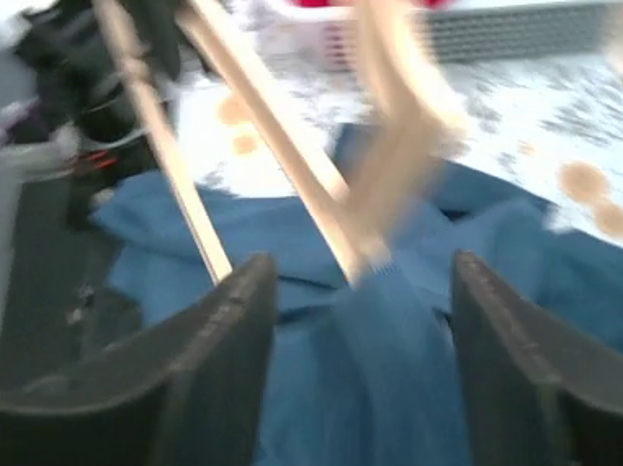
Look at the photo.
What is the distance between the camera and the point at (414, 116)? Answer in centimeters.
approximately 12.5 centimeters
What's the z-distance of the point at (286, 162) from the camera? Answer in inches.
approximately 6.8 inches
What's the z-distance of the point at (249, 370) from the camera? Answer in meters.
approximately 0.118 meters
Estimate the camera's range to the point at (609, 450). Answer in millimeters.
approximately 52 millimeters
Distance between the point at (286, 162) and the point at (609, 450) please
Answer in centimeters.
approximately 13.0 centimeters
